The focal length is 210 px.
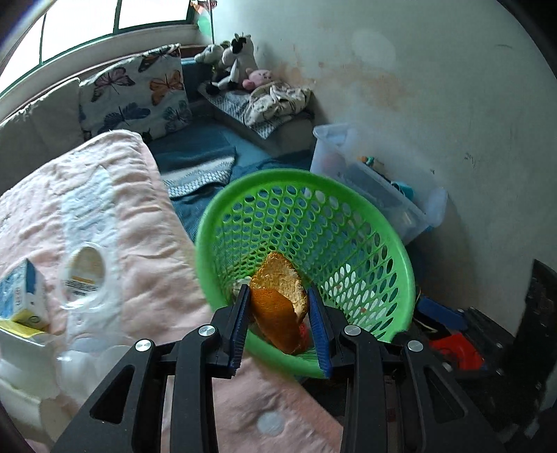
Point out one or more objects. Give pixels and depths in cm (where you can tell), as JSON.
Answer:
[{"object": "clear lidded cup", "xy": [85, 275]}, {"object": "pink bed", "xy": [146, 286], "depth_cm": 16.7}, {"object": "green mesh basket", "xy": [347, 192]}, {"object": "blue-and-white carton", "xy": [21, 300]}]

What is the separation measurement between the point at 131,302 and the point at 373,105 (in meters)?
0.902

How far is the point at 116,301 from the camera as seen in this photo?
0.152 meters

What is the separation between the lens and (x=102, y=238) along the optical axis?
0.606 ft

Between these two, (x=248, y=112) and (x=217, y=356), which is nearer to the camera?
(x=217, y=356)

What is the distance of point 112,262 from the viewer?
172 mm

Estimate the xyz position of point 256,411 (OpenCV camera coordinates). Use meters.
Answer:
(-0.016, 0.136, 0.126)

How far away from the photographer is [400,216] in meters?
0.502

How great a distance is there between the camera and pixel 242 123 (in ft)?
2.886

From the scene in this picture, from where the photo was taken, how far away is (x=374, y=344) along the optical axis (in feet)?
0.224

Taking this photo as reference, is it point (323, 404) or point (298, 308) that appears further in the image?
point (323, 404)

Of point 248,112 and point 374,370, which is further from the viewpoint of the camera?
point 248,112

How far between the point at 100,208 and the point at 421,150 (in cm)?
88.9

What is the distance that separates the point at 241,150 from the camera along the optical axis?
868mm

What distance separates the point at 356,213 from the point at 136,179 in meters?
0.332

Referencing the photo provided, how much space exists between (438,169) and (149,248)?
33.20 inches

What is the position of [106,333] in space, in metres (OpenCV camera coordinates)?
(-0.154, 0.086, 0.131)

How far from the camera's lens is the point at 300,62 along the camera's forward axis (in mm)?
756
